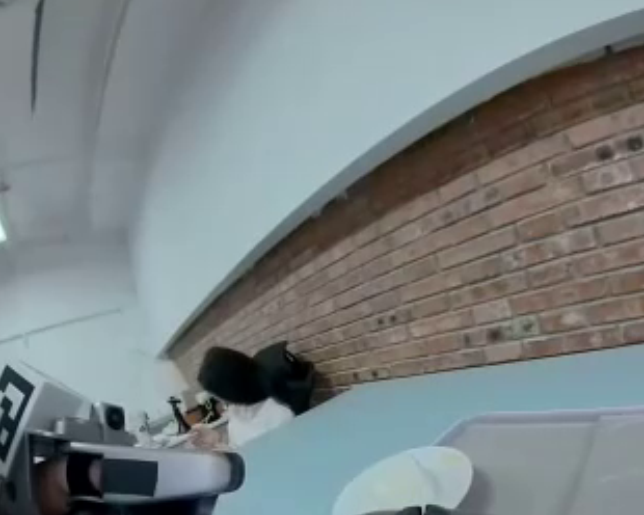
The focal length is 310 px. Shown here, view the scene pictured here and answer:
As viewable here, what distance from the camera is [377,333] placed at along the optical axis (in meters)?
1.08

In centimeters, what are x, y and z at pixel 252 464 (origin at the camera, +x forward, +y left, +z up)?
(64.2, 18.8, -45.4)

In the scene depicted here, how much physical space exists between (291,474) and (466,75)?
918mm

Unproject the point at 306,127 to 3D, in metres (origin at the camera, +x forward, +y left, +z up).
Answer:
(1.105, 0.064, 0.433)

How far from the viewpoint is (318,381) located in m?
1.39

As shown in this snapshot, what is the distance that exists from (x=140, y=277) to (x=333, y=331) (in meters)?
3.05

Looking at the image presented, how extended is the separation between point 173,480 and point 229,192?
152.8 cm

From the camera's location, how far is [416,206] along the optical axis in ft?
3.05

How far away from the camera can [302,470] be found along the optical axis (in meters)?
0.51

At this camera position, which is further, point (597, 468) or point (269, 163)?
point (269, 163)

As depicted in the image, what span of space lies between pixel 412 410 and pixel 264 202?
99.0 centimetres

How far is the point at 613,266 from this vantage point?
0.50 metres

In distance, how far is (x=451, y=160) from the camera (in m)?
0.83

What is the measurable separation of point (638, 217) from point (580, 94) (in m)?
0.32

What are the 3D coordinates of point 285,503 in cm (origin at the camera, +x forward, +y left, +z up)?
(39.7, 8.1, -36.1)

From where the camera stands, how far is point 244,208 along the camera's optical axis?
1473mm

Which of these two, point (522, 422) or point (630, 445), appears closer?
point (630, 445)

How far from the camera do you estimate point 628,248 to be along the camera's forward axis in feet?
1.57

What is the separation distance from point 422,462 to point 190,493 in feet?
0.94

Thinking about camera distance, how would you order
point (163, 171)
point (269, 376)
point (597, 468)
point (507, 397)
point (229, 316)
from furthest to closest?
point (163, 171) → point (229, 316) → point (269, 376) → point (507, 397) → point (597, 468)

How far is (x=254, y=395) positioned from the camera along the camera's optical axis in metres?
1.08

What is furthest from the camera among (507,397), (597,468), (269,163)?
(269,163)
